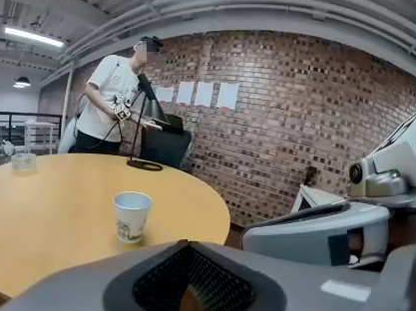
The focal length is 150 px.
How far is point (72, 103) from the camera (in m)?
3.34
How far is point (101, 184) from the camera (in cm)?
52.0
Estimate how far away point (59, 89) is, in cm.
347.2
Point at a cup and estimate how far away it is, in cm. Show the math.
Location: (132, 215)
Endpoints: (116, 217), (147, 217)
Span in the image = 147 − 116 = 31 px
Actual span ≈ 6.0 cm
Distance from the camera = focal length × actual span / span in the image = 150 × 6.0 / 31 = 29.0 cm
